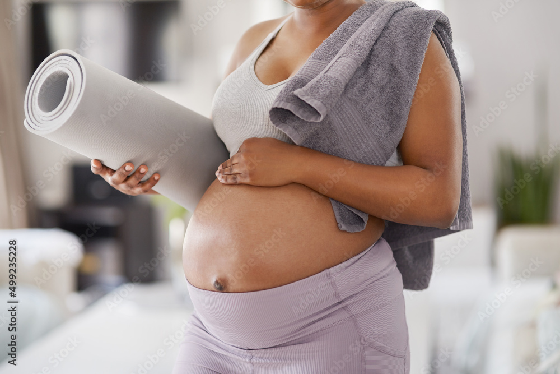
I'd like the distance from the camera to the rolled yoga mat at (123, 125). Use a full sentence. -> The picture puts the rolled yoga mat at (123, 125) at a depth of 4.1 ft.
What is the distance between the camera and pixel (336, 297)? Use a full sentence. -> The depth at pixel (336, 297) is 3.8 ft.
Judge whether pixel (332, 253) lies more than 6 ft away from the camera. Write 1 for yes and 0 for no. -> 0
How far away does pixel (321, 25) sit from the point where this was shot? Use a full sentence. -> Pixel (321, 25) is at a depth of 4.4 ft.
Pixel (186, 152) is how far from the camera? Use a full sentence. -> The camera is separated from pixel (186, 152) by 4.4 ft.
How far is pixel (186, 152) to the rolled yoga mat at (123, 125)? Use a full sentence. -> The 3D distance between pixel (186, 152) and the rolled yoga mat at (123, 125) comes to 0.5 ft.
